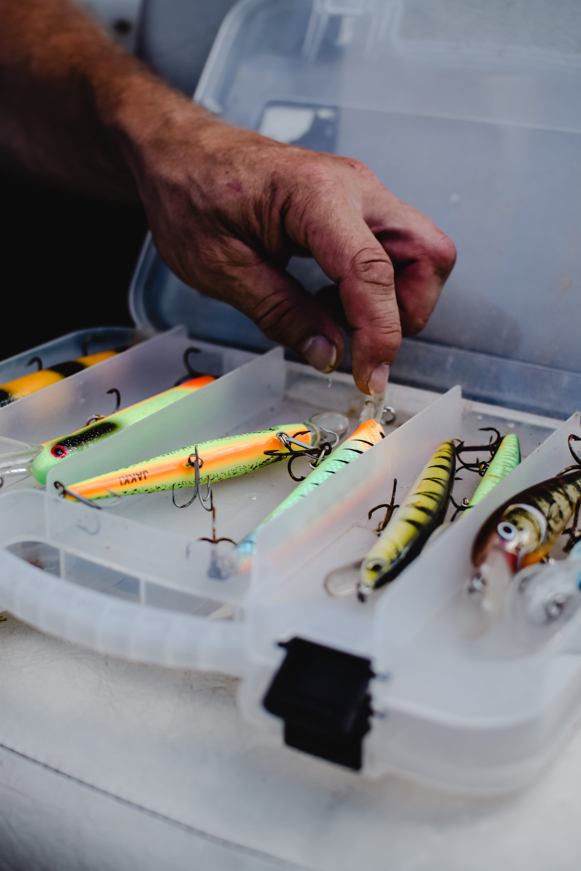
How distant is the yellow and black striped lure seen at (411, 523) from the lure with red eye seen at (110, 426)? about 14.7 cm
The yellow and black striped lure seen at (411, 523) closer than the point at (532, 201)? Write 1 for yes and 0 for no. 1
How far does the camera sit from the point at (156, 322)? about 60.3 cm
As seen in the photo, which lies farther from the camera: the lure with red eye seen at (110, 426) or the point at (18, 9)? the point at (18, 9)
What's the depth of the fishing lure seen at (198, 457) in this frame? about 44.7 cm
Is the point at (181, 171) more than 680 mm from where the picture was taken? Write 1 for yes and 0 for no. 0
